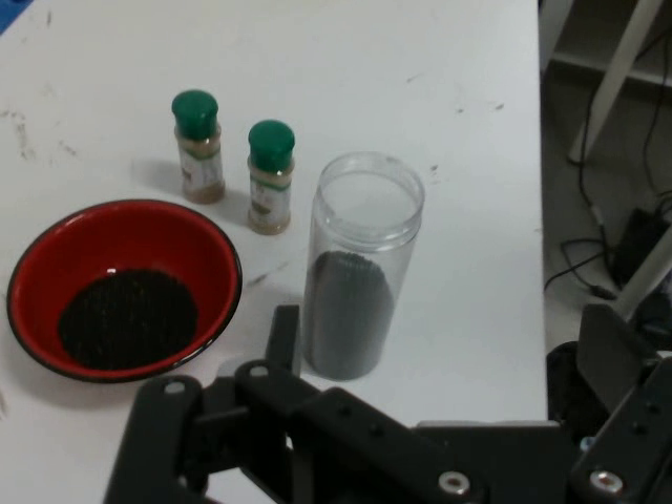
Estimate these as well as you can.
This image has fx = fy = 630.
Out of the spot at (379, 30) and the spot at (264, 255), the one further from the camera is the spot at (379, 30).
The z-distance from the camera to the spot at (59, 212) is 55.9 cm.
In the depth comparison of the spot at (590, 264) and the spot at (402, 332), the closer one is the spot at (402, 332).
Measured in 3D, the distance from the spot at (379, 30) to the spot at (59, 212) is 43.3 cm.
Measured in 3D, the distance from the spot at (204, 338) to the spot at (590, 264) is 104.8 cm.
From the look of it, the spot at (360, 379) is 48.4 cm from the camera.
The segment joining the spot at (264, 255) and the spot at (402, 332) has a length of 13.7 cm.
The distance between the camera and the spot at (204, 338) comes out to 42.2 cm.
